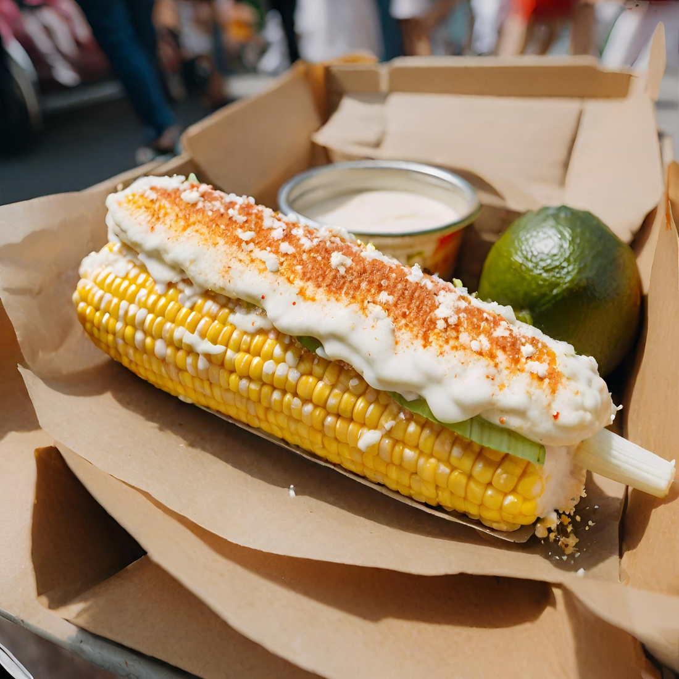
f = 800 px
Depth to the grilled corn cob located at (358, 365), please. Tell me briefly. Close to 232 mm.
What depth would a depth sensor at the camera report for the surface at (197, 237)? Tell me briefly. Somewhere near 262 mm.
Find the distance between the surface at (544, 518) and the camera. Tell me briefly. Around 233 mm.
In this picture, how far from the camera is the surface at (612, 454)? Tell me briefly. Looks like 226 mm.
